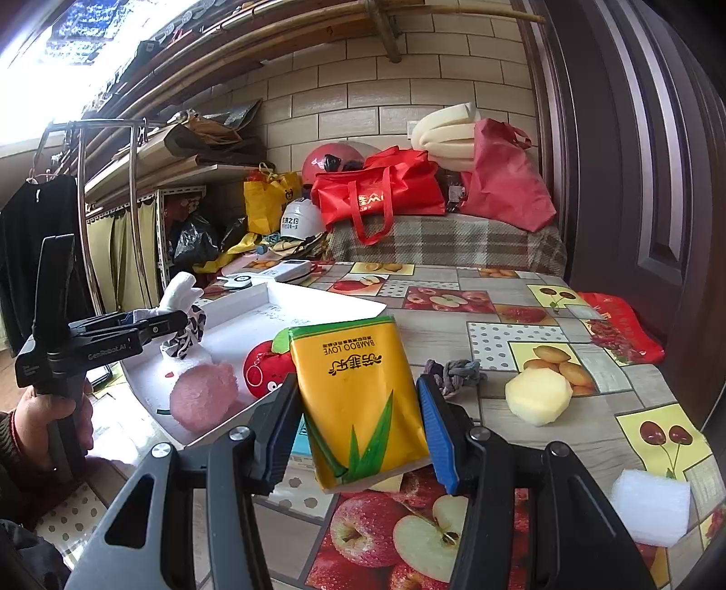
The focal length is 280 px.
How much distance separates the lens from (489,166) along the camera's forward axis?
0.66 meters

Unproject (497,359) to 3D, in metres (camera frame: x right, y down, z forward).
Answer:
(0.171, 0.064, 0.314)

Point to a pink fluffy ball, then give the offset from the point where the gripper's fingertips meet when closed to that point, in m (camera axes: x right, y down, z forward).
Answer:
[203,400], offset (-0.131, 0.041, 0.070)

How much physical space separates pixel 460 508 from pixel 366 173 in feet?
2.78

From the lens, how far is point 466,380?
0.25 metres

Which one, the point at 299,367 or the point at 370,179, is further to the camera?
the point at 370,179

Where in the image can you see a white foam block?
(649, 508)

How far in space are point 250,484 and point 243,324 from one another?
0.39 m

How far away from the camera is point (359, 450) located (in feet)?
0.32

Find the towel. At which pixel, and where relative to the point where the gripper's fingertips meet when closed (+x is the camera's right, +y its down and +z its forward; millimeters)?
(181,291), offset (-171, -53, 99)

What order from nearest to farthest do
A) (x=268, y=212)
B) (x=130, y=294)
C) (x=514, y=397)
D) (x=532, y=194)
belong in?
(x=514, y=397), (x=532, y=194), (x=268, y=212), (x=130, y=294)

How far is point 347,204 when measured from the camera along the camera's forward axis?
801 millimetres

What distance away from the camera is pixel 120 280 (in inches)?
43.60

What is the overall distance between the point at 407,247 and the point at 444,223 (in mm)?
133

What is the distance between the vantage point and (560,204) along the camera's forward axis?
2.242 ft

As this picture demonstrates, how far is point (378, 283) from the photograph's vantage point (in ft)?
1.96

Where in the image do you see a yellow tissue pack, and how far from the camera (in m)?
(358,400), 0.105 m

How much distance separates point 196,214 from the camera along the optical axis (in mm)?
1033

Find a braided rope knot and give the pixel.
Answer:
[453,370]

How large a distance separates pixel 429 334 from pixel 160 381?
0.36 metres

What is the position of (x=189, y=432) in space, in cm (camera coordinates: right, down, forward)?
(-15.6, 11.5, 20.5)

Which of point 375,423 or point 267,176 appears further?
point 267,176
